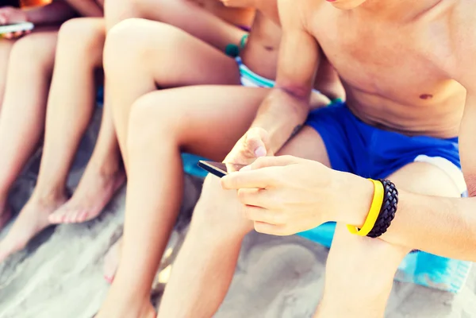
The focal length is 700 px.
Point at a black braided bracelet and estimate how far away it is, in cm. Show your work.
Position in the image: (385, 209)
Endpoints: (377, 237), (393, 183)
Size in the image = √((393 − 377)² + (237 − 183)²) = 56 px
Real size ≈ 6.7 cm
Depth = focal length × real size ÷ size in the image = 700 × 6.7 ÷ 56 = 83.8 cm
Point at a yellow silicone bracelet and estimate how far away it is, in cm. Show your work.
Position in the image: (371, 211)
Endpoints: (360, 235), (382, 184)
Size in the image = √((382 − 360)² + (235 − 184)²) = 56 px
Real size ≈ 6.6 cm
Depth = focal length × real size ÷ size in the image = 700 × 6.6 ÷ 56 = 82.5 cm
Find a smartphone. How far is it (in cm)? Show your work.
Position in the image: (219, 168)
Endpoints: (198, 165), (244, 166)
Size in the image = √((244 − 198)² + (166 − 165)²) = 46 px
Real size ≈ 5.5 cm
Depth = focal length × real size ÷ size in the image = 700 × 5.5 ÷ 46 = 83.7 cm
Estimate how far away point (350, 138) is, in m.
1.117
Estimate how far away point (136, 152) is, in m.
1.103
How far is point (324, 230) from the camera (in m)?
1.111
